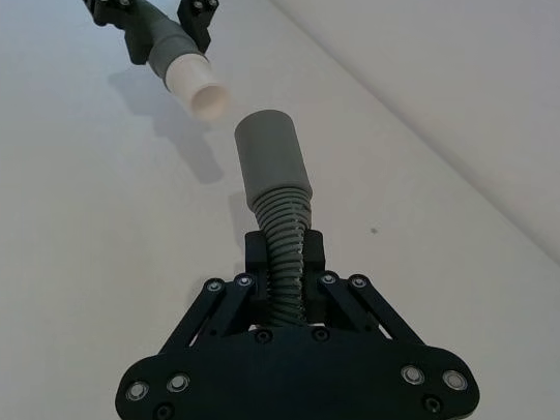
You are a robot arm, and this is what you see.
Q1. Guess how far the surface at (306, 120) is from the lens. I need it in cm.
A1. I'd say 46.6 centimetres.

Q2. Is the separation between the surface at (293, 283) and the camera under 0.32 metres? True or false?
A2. True

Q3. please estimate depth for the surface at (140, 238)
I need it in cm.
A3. Somewhere near 30.7 centimetres.

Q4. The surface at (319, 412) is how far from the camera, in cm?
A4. Somewhere near 9.4 centimetres.

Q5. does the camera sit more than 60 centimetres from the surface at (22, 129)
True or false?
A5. False

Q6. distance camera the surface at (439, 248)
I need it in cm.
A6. Around 39.1 centimetres.

